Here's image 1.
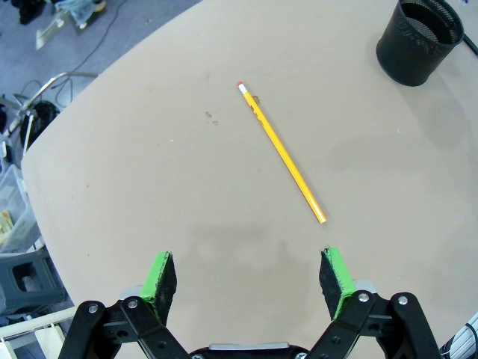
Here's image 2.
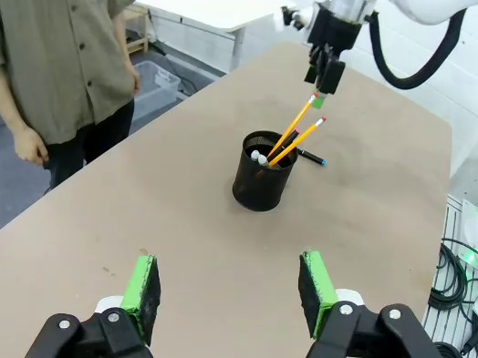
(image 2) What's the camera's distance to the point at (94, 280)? Roughly 15.4 inches
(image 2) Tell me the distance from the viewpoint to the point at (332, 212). Roughly 21.2 inches
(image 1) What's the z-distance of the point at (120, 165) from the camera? Roughly 12.8 inches
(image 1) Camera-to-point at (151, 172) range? Roughly 12.4 inches
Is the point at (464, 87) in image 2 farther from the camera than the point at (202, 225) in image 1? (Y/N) Y
